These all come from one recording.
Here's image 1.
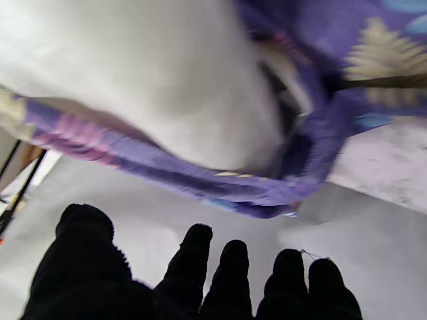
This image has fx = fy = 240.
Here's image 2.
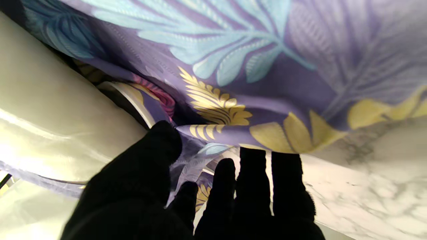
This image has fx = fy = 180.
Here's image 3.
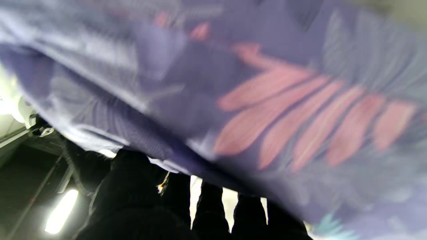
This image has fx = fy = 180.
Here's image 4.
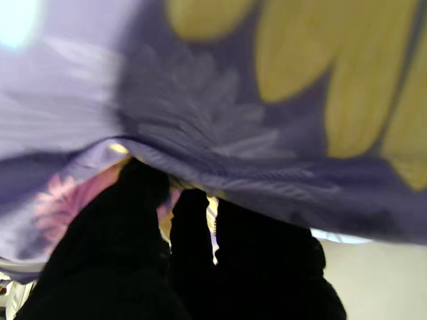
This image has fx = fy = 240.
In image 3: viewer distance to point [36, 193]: 3.012 m
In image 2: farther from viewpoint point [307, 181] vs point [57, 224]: point [57, 224]
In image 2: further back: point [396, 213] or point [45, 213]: point [45, 213]
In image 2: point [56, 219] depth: 0.603 m
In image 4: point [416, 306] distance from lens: 0.473 m
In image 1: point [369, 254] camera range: 0.508 m
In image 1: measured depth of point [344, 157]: 0.280 m
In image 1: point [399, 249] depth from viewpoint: 0.487 m
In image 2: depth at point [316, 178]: 0.170 m
